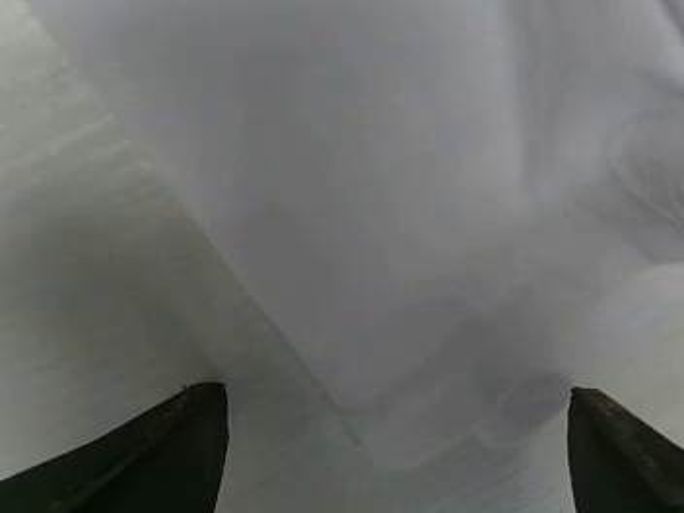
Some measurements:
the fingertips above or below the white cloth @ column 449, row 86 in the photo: below
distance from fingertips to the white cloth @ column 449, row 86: 0.060 m
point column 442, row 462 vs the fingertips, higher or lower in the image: lower
